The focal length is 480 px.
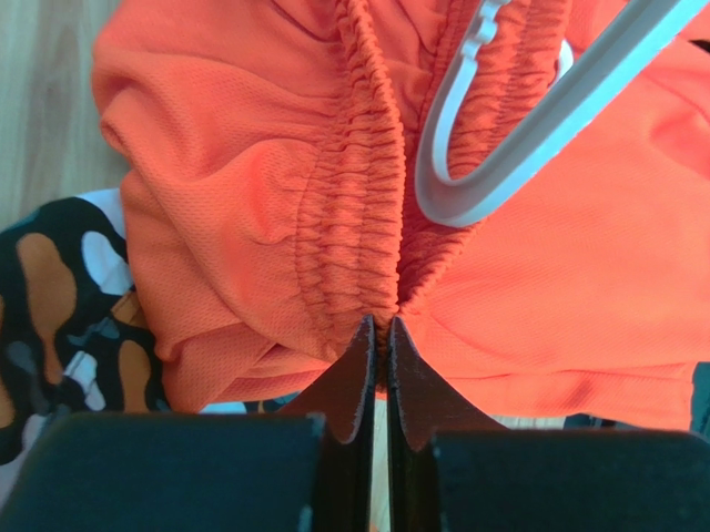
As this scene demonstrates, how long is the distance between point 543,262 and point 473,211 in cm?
10.4

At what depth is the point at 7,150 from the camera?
7.58 inches

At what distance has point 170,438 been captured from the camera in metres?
0.034

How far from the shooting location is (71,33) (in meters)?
0.190

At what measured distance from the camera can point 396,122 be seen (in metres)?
0.151

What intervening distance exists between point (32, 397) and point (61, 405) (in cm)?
1.2

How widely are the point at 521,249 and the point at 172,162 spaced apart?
154mm

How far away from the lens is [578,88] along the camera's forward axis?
105 millimetres

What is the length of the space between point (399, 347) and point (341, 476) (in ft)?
0.226

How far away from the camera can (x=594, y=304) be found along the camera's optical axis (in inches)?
9.19

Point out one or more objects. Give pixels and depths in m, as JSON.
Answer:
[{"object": "bunched elastic waistband", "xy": [363, 222], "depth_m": 0.151}]

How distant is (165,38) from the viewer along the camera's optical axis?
0.175 metres

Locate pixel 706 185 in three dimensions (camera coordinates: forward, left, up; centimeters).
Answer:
(22.8, -17.7, 4.1)

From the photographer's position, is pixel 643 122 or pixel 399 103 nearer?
pixel 399 103

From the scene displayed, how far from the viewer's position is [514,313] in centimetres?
22.5

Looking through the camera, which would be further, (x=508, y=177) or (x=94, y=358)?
(x=94, y=358)

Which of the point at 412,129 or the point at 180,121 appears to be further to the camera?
the point at 412,129

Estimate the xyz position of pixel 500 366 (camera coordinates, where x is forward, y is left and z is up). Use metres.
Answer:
(0.226, -0.071, -0.049)
